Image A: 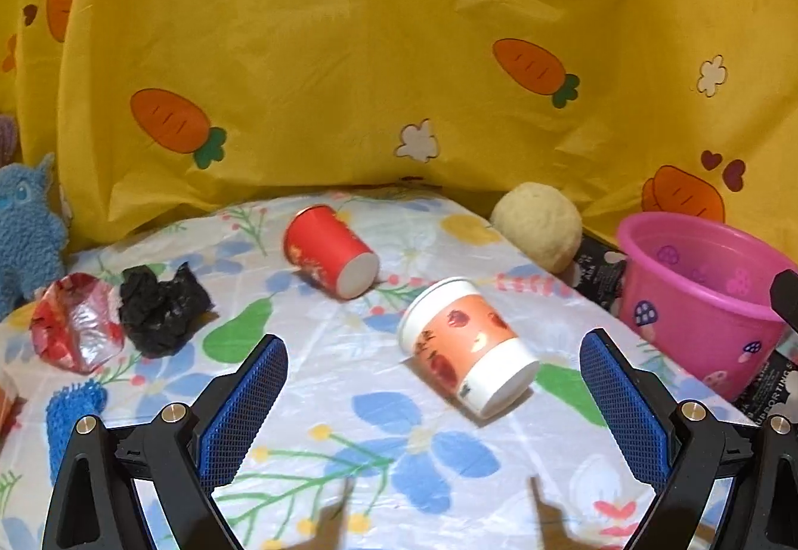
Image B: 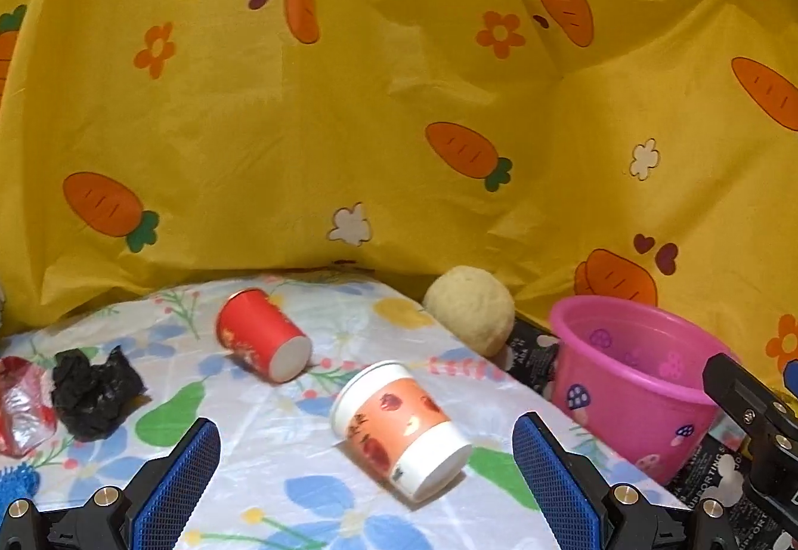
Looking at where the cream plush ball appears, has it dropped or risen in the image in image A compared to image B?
risen

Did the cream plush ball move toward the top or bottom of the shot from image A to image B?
bottom

